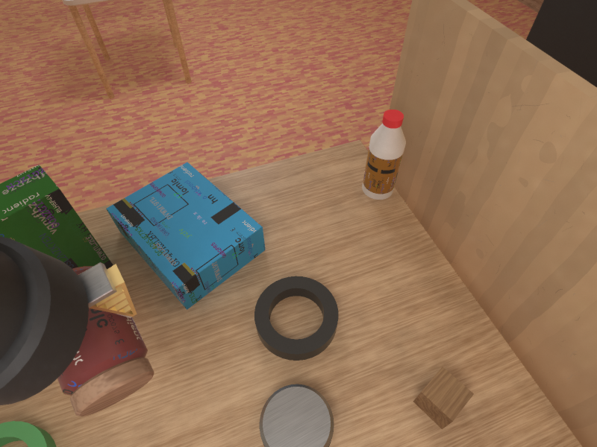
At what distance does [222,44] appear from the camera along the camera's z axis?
2.250 m

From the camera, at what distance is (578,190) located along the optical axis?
44.3cm

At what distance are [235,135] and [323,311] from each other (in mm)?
1342

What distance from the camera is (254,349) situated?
1.751 ft

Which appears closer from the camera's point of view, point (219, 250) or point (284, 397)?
point (284, 397)

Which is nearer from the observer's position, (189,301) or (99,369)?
(99,369)

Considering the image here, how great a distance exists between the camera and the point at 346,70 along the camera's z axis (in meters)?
2.072

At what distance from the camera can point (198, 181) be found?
0.644m

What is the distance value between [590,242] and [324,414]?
361 mm

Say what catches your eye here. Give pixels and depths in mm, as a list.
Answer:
- box (46,220): 490 mm
- bottle (384,156): 621 mm

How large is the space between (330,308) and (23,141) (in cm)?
179.1

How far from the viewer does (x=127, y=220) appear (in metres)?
0.594

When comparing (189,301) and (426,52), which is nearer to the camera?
(189,301)

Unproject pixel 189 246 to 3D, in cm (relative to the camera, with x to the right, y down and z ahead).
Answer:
(-15.6, 3.3, 56.4)

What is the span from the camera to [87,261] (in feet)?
1.882

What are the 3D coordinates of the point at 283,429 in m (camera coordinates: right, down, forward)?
(-0.017, 0.231, 0.441)

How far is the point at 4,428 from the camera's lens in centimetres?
45.3

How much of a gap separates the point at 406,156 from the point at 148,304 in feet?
1.760
